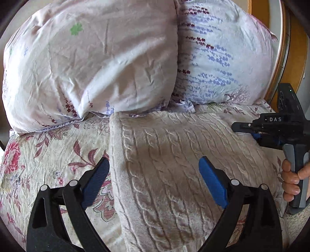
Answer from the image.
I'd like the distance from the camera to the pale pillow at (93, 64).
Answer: 6.3 inches or so.
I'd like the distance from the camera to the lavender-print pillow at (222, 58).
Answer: 8.6 inches or so.
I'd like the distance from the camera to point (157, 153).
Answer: 5.7 inches or so.
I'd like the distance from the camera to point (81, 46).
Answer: 5.2 inches or so.
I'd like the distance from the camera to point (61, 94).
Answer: 6.7 inches or so.
